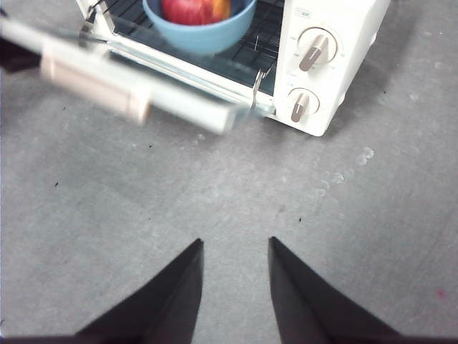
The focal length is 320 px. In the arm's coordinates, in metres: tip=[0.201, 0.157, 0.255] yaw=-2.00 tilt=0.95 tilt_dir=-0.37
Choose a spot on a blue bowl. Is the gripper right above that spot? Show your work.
Blue bowl: at (201, 39)
Where the gripper would land: (253, 331)
Offset right in the image: about -0.044 m
Offset up in the image: about 0.256 m
Image right, in the arm's axes = (cos(yaw), sin(yaw)) = (cos(-2.00), sin(-2.00)) = (-0.416, -0.909)
Image up, in the arm's axes = (-sin(yaw), cos(yaw)) = (0.909, -0.416)
Move = offset right * image right + offset up * image up = -0.044 * (-0.416, -0.909) + 0.256 * (0.909, -0.416) = (0.251, -0.067) m
New position = tip + move = (0.201, 0.157) + (0.251, -0.067) = (0.452, 0.090) m
Length of the move = sqrt(0.251^2 + (-0.067)^2) = 0.260 m
Lined up (within 0.02 m)? 0.260 >= 0.02, so no
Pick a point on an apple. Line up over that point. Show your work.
Apple: at (187, 12)
Where the gripper would land: (253, 331)
Offset right in the image: about -0.060 m
Offset up in the image: about 0.292 m
Image right, in the arm's axes = (cos(yaw), sin(yaw)) = (cos(-2.00), sin(-2.00)) = (-0.416, -0.909)
Image up, in the arm's axes = (-sin(yaw), cos(yaw)) = (0.909, -0.416)
Move = offset right * image right + offset up * image up = -0.060 * (-0.416, -0.909) + 0.292 * (0.909, -0.416) = (0.290, -0.067) m
New position = tip + move = (0.201, 0.157) + (0.290, -0.067) = (0.491, 0.090) m
Length of the move = sqrt(0.290^2 + (-0.067)^2) = 0.298 m
Lined up before the move (within 0.02 m)? 0.298 >= 0.02, so no
